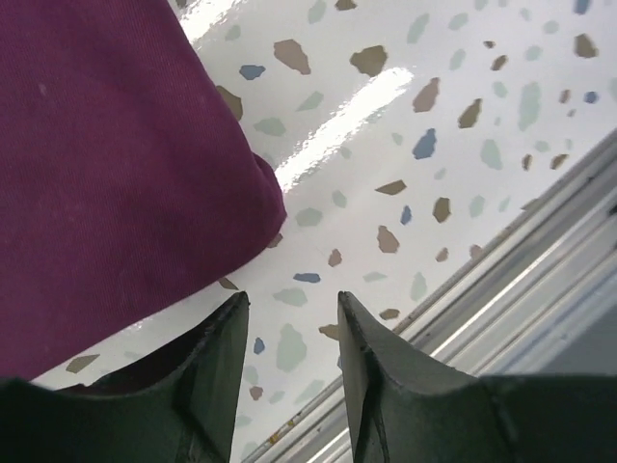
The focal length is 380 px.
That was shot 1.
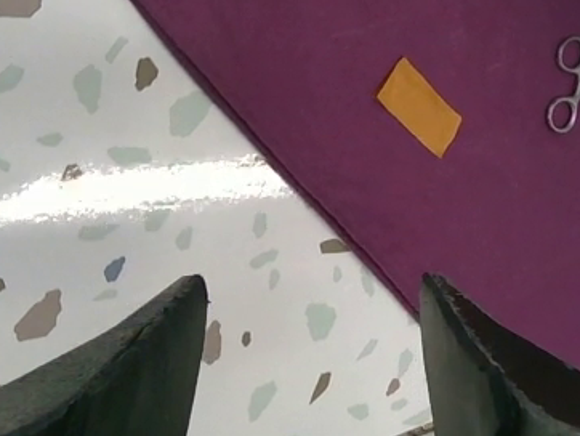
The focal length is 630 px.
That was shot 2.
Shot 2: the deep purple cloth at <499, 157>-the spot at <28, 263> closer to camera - the spot at <28, 263>
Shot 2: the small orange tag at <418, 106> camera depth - 0.305 m
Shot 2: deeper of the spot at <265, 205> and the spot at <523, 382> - the spot at <265, 205>
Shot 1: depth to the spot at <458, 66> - 0.206 m
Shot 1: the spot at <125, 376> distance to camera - 0.072 m
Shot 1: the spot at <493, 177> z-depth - 0.235 m
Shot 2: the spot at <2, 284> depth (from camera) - 0.240 m
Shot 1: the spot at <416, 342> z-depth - 0.263 m
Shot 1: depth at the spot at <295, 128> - 0.194 m
